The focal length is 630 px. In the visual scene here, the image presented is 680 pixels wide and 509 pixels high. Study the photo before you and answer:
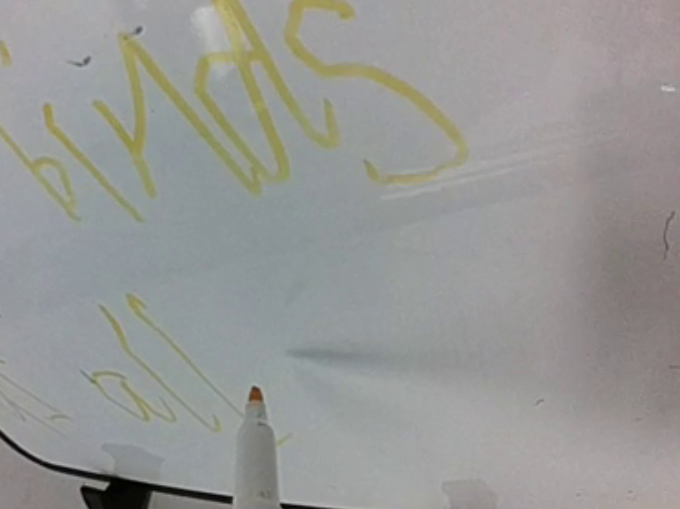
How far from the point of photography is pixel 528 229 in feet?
0.363

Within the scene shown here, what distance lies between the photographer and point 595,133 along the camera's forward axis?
3.71 inches

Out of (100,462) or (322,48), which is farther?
(100,462)

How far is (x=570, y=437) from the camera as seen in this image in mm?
151

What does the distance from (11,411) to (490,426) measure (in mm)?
197

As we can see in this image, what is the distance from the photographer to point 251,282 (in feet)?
0.451

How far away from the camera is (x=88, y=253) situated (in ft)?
0.470

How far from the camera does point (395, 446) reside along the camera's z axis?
0.173m

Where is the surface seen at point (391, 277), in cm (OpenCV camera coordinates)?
(1.1, 0.5, 12.7)

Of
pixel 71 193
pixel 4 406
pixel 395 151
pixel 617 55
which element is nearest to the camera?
pixel 617 55

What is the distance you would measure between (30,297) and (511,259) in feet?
0.428

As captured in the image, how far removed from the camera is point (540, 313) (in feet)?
0.408

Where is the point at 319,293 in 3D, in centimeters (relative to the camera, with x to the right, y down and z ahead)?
(-0.4, 0.8, 13.5)

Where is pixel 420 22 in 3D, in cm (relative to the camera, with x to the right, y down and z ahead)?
(1.3, -3.4, 8.9)

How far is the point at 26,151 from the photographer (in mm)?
123

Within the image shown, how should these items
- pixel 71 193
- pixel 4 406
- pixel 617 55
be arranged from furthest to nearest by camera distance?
1. pixel 4 406
2. pixel 71 193
3. pixel 617 55

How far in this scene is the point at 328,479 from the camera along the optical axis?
19.8 cm

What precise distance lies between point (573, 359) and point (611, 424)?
28 mm

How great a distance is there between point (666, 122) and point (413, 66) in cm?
4.1

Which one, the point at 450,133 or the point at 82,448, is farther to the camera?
the point at 82,448

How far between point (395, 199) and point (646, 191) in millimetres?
45

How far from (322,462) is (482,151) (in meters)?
0.125

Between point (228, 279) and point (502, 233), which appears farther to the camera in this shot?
point (228, 279)
